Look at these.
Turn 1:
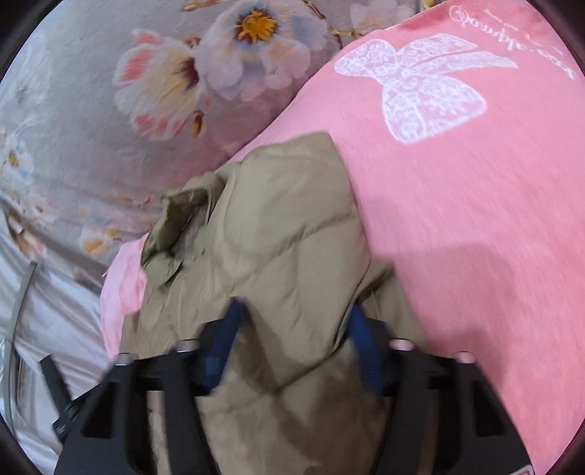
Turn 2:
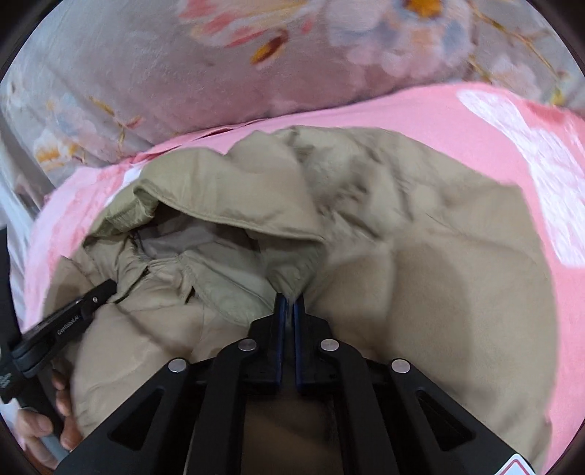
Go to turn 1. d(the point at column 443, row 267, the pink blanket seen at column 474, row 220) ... 3.3 cm
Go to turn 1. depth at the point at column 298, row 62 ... 30.3 cm
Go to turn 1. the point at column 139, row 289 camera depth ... 44.5 cm
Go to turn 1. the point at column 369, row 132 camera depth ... 17.7 cm
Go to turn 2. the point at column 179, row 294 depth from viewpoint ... 12.5 cm
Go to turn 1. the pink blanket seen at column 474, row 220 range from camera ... 9.3 cm
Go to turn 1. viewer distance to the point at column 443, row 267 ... 9.8 cm
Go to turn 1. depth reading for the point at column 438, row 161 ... 12.2 cm
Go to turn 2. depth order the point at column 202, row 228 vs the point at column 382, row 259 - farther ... the point at column 202, row 228
